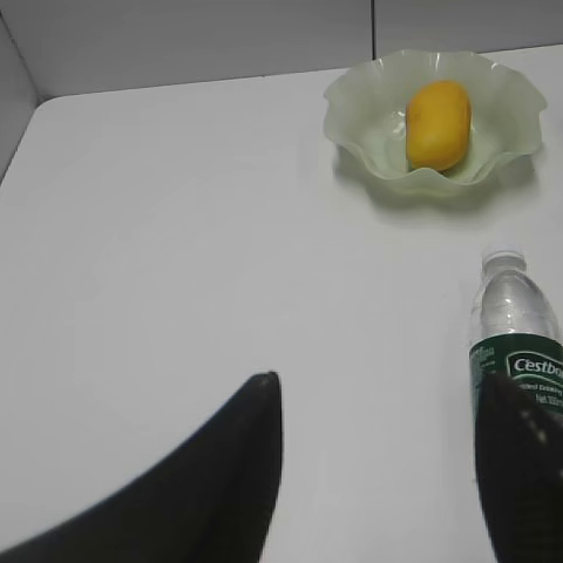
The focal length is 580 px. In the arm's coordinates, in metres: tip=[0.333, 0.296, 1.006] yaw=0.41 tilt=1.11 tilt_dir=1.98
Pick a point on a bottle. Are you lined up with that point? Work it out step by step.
Bottle: pixel (517, 337)
Where the gripper would land if lowered vertically: below the picture
Error right in the picture ≈ 0.092 m
Error up in the picture ≈ 0.152 m
Picture right, in the arm's axes = (cos(yaw), sin(yaw)) = (cos(0.41), sin(0.41)) = (0.917, 0.399)
Picture up, in the arm's axes = (-sin(yaw), cos(yaw)) = (-0.399, 0.917)
Move = error right × picture right + error up × picture up = 0.092 × (0.917, 0.399) + 0.152 × (-0.399, 0.917) = (0.024, 0.176) m
Goal = tip + move = (0.333, 0.296) + (0.024, 0.176) = (0.357, 0.472) m
Distance to move = √(0.024² + 0.176²) = 0.178 m
Lined up (within 0.02 m)? 0.178 ≥ 0.02, so no
